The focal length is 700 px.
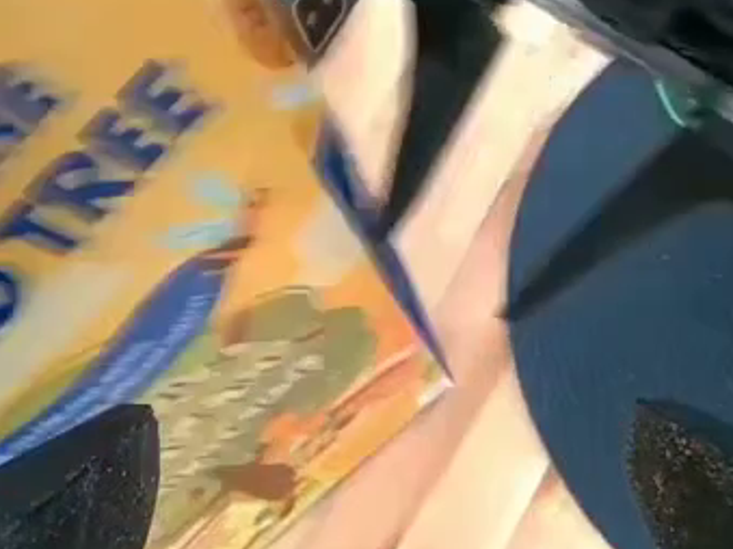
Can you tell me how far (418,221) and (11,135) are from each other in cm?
31.2

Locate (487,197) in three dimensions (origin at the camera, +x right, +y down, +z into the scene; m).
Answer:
(0.069, -0.044, 0.407)

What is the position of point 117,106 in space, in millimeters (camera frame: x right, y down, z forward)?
(-43, -29, 120)

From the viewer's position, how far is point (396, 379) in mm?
310

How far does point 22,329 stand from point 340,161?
3.27 inches

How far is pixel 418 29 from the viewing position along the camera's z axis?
0.622 feet

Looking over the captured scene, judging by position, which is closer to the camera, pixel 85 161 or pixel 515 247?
pixel 85 161

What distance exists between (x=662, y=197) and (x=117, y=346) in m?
0.139

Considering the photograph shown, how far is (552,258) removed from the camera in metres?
0.196

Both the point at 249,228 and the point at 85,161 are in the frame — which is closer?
the point at 85,161

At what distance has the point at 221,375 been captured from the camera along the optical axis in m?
0.205

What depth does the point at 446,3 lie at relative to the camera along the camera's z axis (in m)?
0.182

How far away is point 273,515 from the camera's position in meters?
0.336

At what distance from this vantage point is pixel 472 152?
419 millimetres

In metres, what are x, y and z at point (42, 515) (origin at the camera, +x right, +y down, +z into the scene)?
(-0.032, 0.024, 0.066)

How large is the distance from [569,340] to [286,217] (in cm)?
23.5

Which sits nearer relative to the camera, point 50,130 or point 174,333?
point 50,130

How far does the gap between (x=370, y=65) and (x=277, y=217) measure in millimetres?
308

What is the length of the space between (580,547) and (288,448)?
0.510 feet

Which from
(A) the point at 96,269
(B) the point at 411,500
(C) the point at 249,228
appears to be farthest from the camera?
(B) the point at 411,500

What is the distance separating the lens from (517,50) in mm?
438

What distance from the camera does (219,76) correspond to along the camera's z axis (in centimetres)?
13.0

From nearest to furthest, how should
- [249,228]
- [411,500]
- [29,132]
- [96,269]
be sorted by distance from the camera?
[29,132] → [96,269] → [249,228] → [411,500]
